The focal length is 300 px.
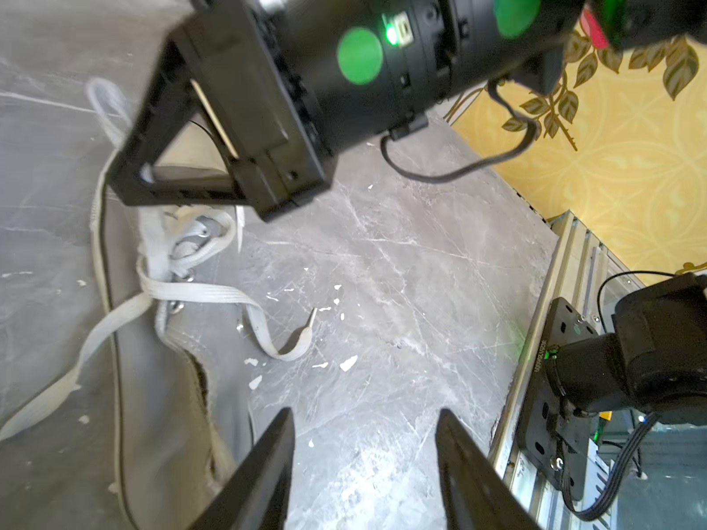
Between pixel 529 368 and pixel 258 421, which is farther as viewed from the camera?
pixel 529 368

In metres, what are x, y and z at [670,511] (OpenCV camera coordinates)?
(0.327, 0.237, 0.302)

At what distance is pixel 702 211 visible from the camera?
1.346ft

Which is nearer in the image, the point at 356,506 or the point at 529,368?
the point at 356,506

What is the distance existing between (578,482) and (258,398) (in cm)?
28.7

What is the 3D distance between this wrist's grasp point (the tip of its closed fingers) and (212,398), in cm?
8.6

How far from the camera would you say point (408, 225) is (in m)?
0.336

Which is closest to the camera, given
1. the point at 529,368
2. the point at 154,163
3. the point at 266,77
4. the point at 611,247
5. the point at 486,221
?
the point at 266,77

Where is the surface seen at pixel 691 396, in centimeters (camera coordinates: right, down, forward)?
(22.9, 8.4, 19.6)

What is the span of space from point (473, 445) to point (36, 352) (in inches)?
9.06

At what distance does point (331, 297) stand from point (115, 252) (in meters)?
0.150

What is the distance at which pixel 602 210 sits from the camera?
483 millimetres

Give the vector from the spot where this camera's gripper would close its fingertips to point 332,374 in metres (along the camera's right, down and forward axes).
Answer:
(-0.018, 0.031, 0.135)

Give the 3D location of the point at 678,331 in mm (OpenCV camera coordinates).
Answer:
(233, 44, 206)

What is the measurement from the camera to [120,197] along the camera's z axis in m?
0.143

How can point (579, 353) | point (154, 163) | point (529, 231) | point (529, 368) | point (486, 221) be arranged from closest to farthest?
point (154, 163)
point (579, 353)
point (529, 368)
point (486, 221)
point (529, 231)

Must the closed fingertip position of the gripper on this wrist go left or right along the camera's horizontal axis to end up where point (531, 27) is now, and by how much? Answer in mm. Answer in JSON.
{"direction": "right", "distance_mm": 56}

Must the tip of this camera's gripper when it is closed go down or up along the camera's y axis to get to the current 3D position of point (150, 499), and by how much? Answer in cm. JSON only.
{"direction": "down", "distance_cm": 5.4}

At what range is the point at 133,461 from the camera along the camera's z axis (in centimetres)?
14.9

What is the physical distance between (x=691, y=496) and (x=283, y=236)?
0.512 metres

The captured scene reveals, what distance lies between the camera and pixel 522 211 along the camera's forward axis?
17.74 inches

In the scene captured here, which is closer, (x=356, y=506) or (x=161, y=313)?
(x=161, y=313)

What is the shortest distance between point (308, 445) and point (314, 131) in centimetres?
18.9

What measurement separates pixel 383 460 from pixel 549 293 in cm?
30.4

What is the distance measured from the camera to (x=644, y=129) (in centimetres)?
40.1

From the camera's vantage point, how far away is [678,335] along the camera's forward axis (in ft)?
0.675

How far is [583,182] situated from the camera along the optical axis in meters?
0.477
